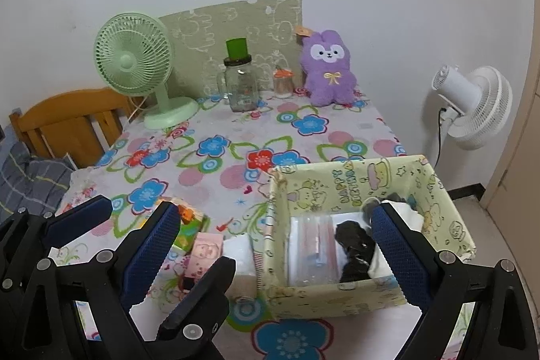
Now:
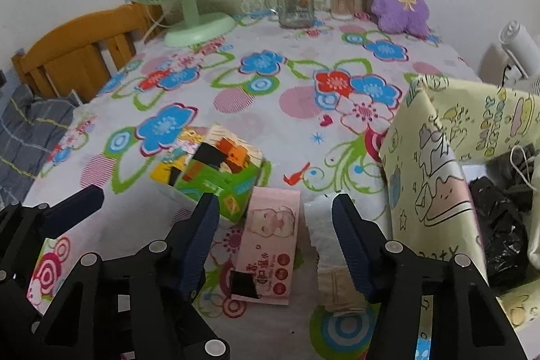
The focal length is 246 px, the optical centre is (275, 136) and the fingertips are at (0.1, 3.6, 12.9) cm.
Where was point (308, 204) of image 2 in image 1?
[225, 241]
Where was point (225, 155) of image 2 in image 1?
[180, 214]
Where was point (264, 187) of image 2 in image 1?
[204, 232]
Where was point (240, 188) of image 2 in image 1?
[188, 232]
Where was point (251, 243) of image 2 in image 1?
[194, 262]
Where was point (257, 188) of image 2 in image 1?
[199, 233]
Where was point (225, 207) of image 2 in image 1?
[179, 242]
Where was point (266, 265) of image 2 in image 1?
[201, 273]
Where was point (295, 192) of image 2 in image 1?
[220, 235]
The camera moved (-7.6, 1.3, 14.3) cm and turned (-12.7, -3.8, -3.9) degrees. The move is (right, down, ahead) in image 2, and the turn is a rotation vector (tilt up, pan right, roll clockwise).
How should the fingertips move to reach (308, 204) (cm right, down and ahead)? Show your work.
Same point in image 1: (225, 241)
Lens distortion: too large to triangulate
Depth ~ 17.9 cm
Right of the camera ~ 2.5 cm
Down from the camera ~ 5.1 cm
From the fingertips = (right, down, depth) - fingertips = (2.5, 5.1, 17.9) - (0.1, 3.6, 12.9) = (2.4, 1.5, 5.0) cm
Would the fingertips close on that exact spot? no
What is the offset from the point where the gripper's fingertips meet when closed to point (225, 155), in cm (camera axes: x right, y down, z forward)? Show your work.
Same point in image 1: (180, 214)
Lens distortion: too large to triangulate
Depth ~ 19.3 cm
Right of the camera = (x - centre x) * depth / focal length = (225 - 275) * 19.3 / 246 = -3.9 cm
Down from the camera = (y - centre y) * depth / focal length = (155 - 136) * 19.3 / 246 = 1.5 cm
From the fingertips = (right, down, depth) - fingertips = (-3.9, 1.5, 19.3) - (0.1, 3.6, 12.9) = (-4.0, -2.1, 6.4) cm
Would the fingertips close on that exact spot? no
